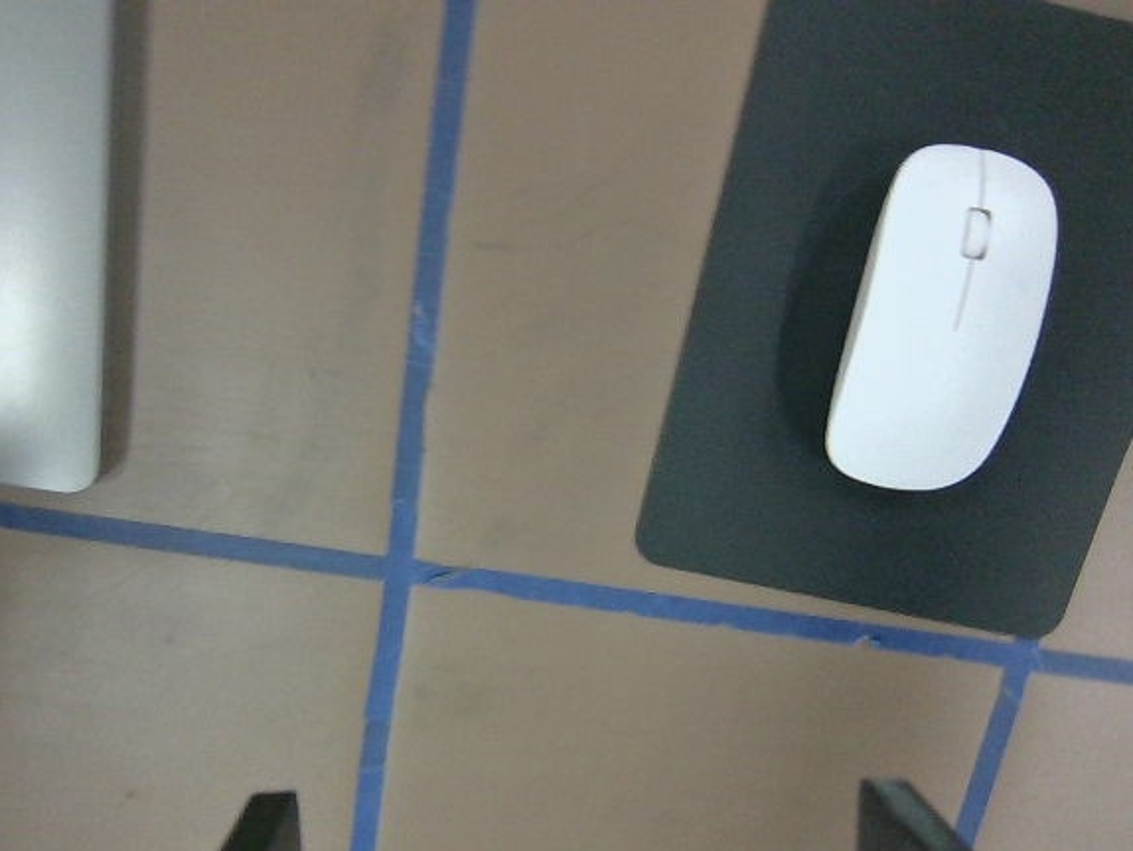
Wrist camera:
<question>Can the hand, opened 100 millimeters, get around the mouse at <960, 265>? Write 1 for yes and 0 for no.</question>
<answer>1</answer>
